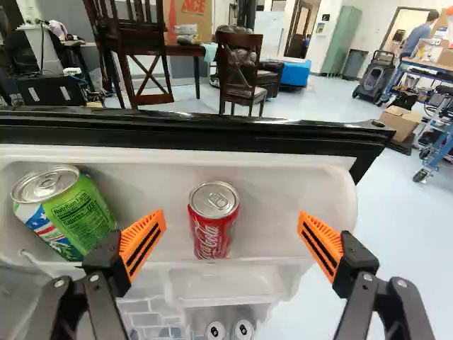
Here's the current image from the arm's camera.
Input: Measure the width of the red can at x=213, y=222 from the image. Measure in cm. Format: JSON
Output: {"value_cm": 4.7}
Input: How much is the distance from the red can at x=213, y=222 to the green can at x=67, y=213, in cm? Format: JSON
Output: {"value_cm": 13.4}
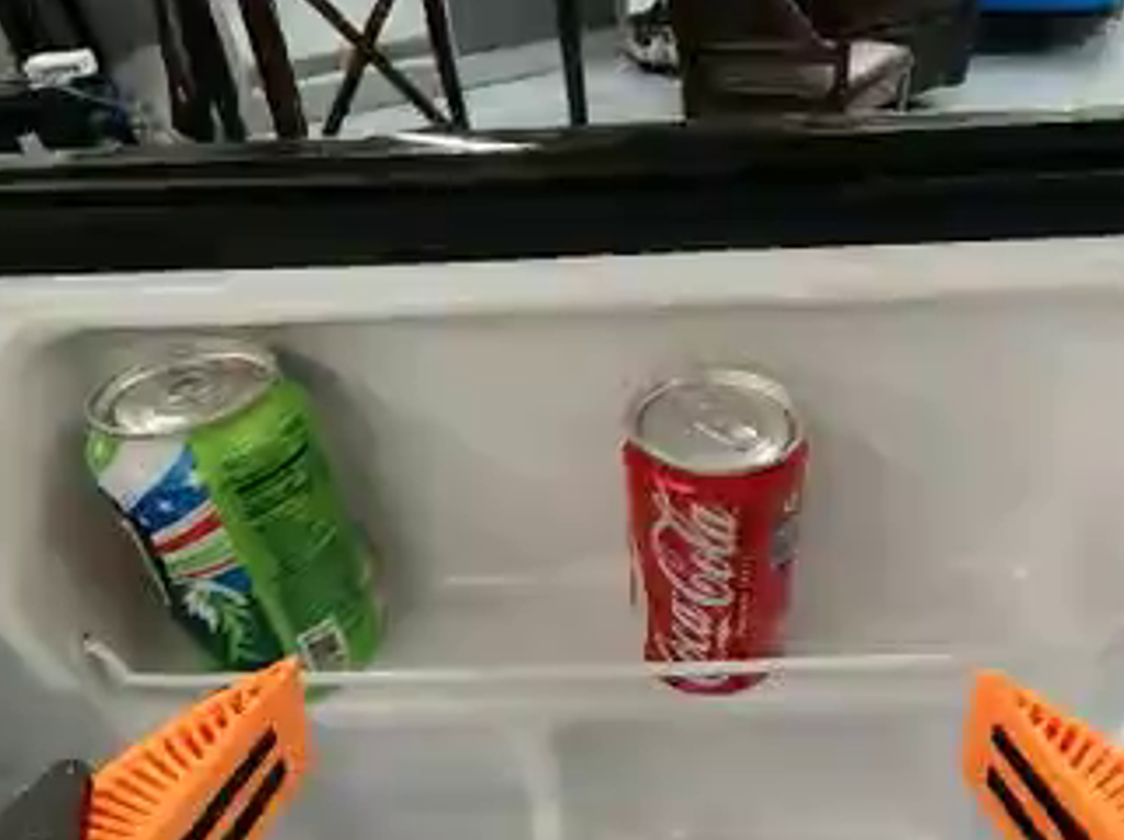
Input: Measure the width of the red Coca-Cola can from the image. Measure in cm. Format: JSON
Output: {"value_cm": 5.1}
